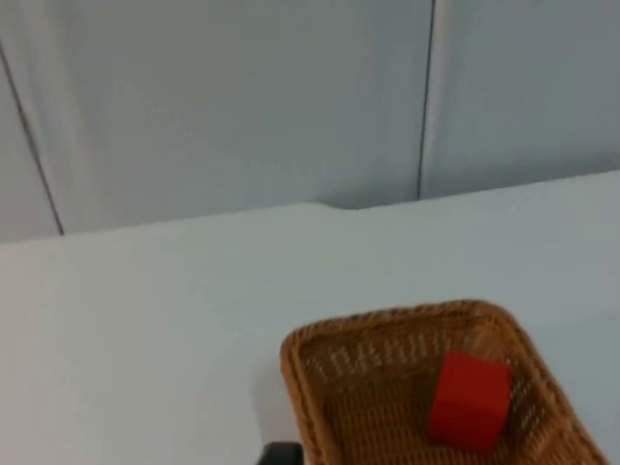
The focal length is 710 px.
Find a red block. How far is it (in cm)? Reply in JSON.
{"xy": [473, 394], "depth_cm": 50.1}
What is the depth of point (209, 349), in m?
0.630
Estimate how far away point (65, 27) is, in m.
0.621
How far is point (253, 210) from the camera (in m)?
0.800
